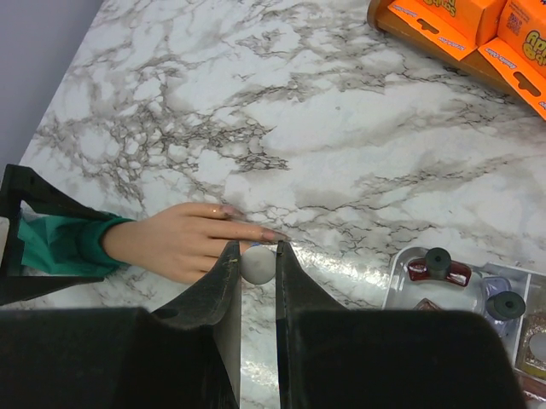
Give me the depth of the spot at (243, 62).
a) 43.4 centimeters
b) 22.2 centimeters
a

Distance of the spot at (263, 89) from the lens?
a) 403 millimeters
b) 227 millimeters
a

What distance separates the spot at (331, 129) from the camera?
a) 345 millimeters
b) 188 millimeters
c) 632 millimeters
a

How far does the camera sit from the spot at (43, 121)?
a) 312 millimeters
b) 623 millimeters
b

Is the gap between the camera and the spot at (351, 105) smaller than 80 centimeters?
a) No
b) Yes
b

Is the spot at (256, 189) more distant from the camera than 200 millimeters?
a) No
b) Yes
b

